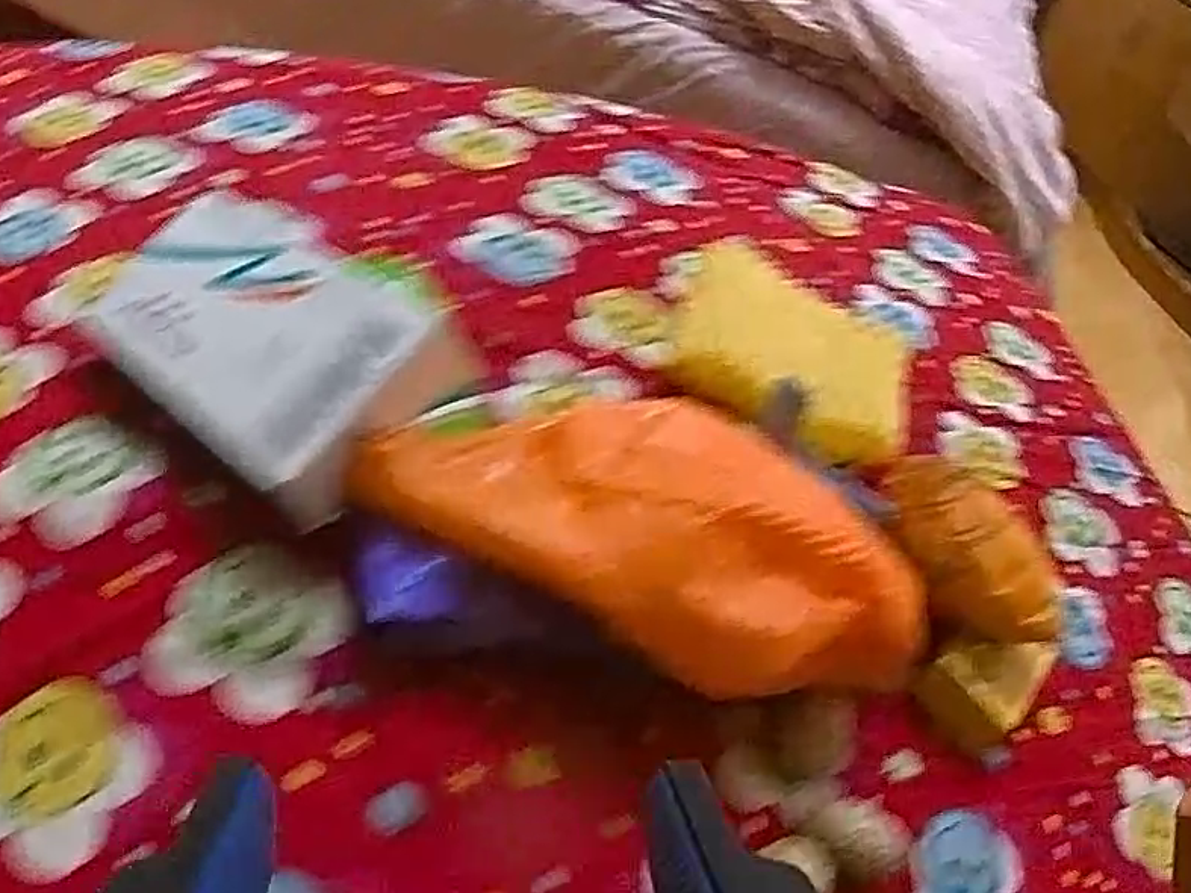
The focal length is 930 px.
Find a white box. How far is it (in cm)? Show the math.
Pixel: (265, 344)
Edge pixels: (190, 436), (355, 259)
Span in pixels = sqrt((355 - 190)^2 + (436 - 259)^2) = 242 px
Actual span: about 5.4 cm
Distance = focal length * actual span / span in pixels = 930 * 5.4 / 242 = 20.8 cm
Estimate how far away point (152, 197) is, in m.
0.283
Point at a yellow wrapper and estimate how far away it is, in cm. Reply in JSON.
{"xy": [787, 344], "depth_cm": 27.9}
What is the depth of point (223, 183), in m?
0.294
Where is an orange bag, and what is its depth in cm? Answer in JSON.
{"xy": [666, 556], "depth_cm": 17.7}
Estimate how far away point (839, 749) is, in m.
0.200
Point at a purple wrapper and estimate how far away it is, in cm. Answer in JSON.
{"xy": [424, 586], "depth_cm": 18.8}
